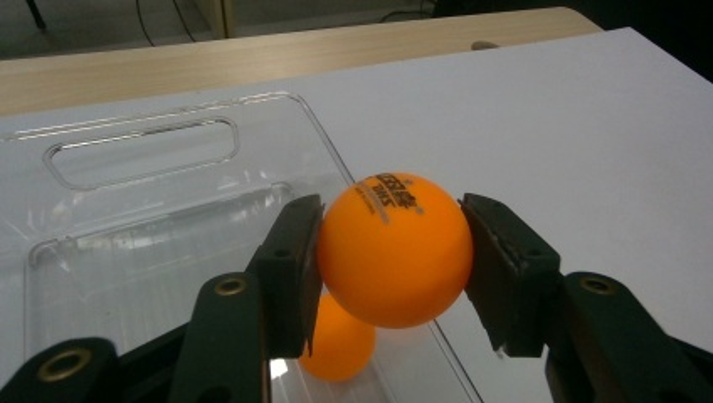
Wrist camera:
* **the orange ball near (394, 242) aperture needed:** 3 cm
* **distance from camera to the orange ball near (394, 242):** 7 cm
